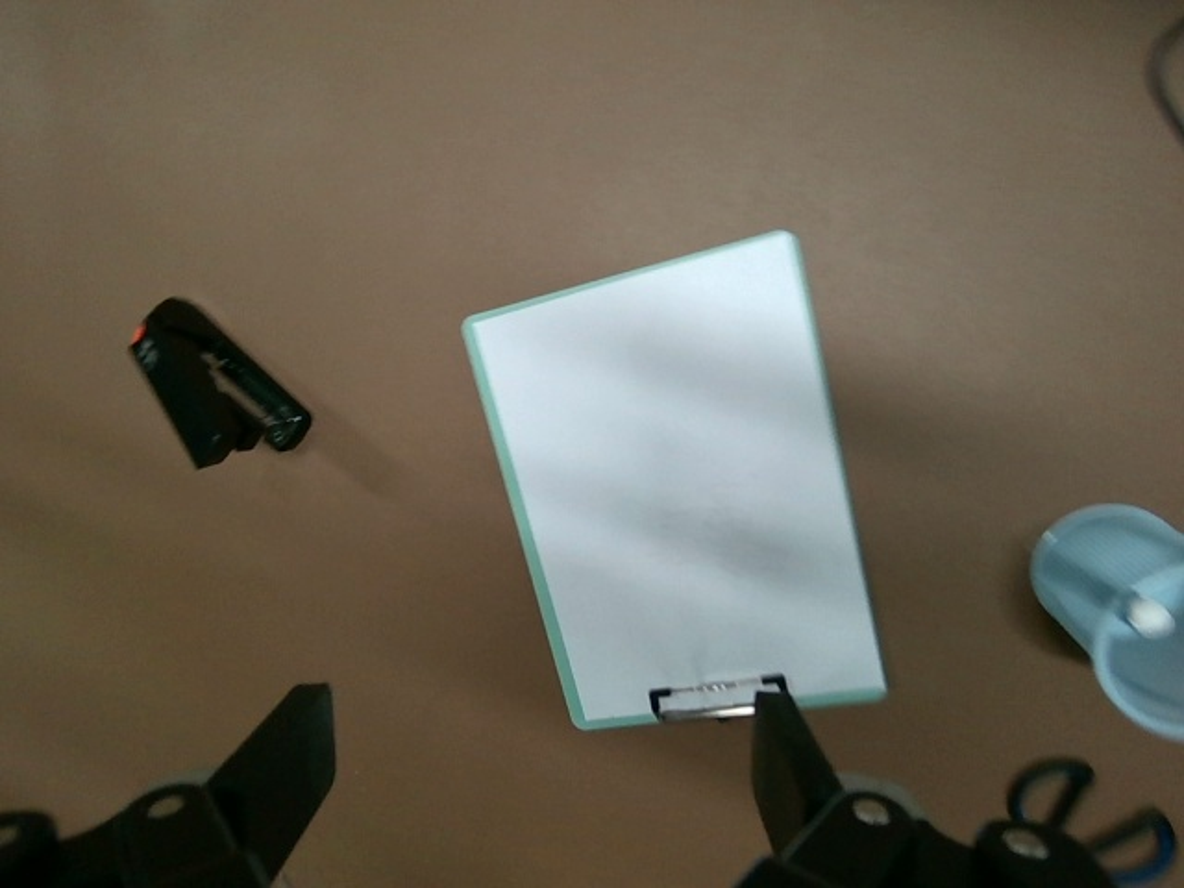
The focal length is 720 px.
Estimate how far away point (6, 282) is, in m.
0.568
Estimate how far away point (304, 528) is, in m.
0.551
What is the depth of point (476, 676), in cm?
54.2
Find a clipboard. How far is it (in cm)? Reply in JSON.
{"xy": [655, 402], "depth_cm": 46.7}
